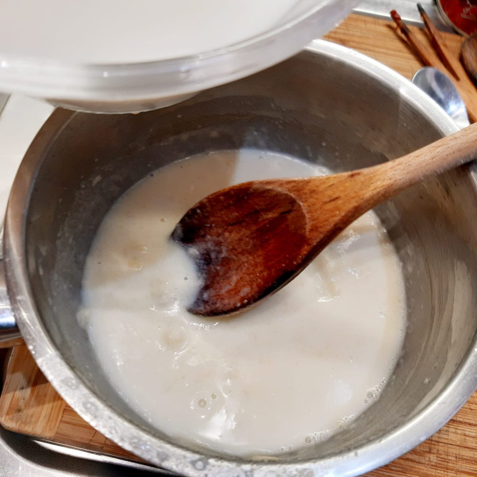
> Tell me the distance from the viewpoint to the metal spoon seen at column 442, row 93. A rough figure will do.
approximately 16 in
